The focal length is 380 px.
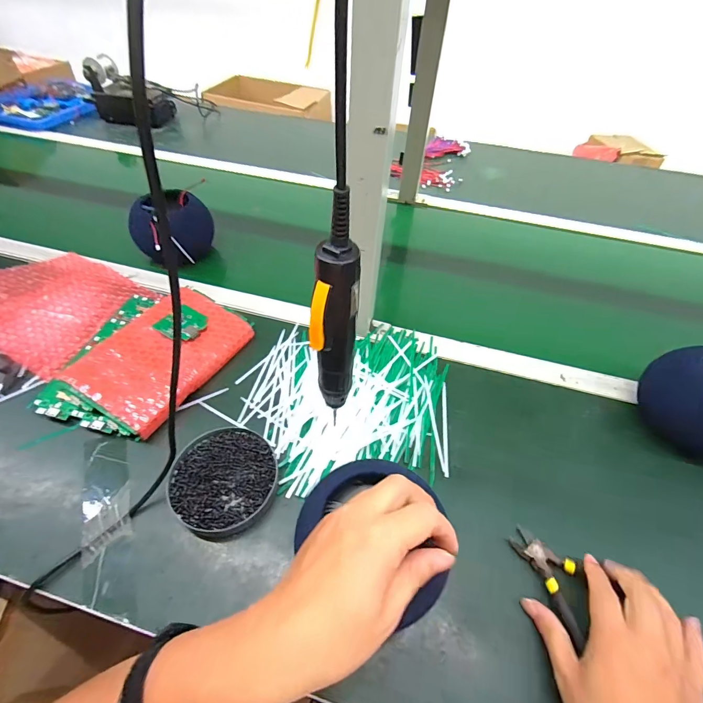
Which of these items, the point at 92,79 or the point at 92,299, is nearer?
the point at 92,299

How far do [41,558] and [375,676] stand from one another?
1.101ft

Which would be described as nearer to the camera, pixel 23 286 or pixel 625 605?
pixel 625 605

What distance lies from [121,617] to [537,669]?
14.64 inches

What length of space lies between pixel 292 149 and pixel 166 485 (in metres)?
1.418

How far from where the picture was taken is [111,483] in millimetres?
420

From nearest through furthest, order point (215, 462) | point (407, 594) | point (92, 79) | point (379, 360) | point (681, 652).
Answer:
point (407, 594), point (681, 652), point (215, 462), point (379, 360), point (92, 79)

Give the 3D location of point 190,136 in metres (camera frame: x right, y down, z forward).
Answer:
(-0.507, -0.676, 1.182)

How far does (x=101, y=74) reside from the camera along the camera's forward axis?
1.011 meters

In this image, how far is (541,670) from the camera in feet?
1.058

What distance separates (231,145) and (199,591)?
136.6cm

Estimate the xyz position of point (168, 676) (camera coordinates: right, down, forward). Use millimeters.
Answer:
(-112, 198, 229)

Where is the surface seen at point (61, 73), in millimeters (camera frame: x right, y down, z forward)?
(-945, -906, 1224)

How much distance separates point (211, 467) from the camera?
414 millimetres

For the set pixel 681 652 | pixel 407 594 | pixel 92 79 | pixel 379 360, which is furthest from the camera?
pixel 92 79

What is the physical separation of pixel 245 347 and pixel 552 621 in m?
0.463

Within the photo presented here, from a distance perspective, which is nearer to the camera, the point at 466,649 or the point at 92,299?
the point at 466,649

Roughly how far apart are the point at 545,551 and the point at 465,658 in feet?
0.409

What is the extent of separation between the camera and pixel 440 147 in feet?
3.463

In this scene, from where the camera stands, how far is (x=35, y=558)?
0.369 metres

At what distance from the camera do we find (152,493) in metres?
0.399

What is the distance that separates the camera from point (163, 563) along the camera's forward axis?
36.7 centimetres

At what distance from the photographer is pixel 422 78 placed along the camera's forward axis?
0.684 m
